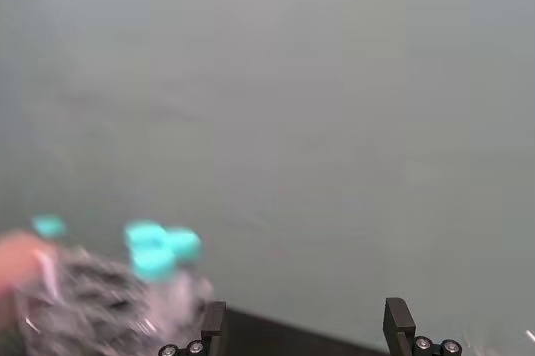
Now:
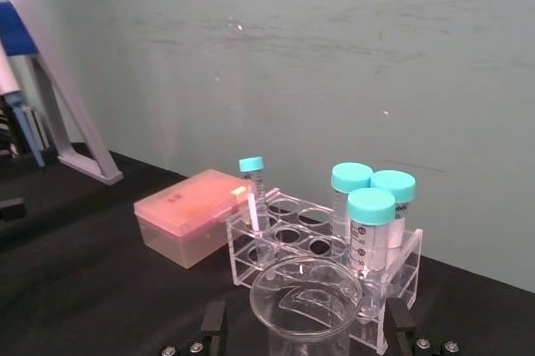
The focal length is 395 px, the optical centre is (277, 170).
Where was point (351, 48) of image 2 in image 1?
[181, 117]
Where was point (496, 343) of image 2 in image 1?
out of view
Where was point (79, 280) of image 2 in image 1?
out of view
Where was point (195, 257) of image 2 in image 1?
out of view
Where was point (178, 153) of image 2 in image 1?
out of view
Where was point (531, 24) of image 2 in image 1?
[318, 111]
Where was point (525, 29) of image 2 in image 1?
[315, 115]
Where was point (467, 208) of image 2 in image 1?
[282, 262]
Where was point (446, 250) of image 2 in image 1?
[268, 302]
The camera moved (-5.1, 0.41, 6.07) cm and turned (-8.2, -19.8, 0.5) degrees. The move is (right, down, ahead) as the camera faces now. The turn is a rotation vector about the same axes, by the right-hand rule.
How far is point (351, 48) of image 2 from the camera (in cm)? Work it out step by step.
Match in image 1: (181, 117)
Lens distortion: small
Without the rotation = (181, 117) rotated by (8.2, 19.8, -0.5) degrees = (318, 60)
Shift in x = 318 - 351 = -33 px
Pixels from centre = 318 - 277 = 41 px
Depth = (focal length * move right - pixels from centre * move ahead) / shift = (395 * (-5.1) - 41 * 6.07) / (-33) = (-2014.5 - 248.87) / (-33) = -2263.37 / (-33) = 68.6 cm
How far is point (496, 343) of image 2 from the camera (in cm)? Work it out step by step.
Match in image 1: out of view, so can't triangulate
Depth ~ 31.2 cm
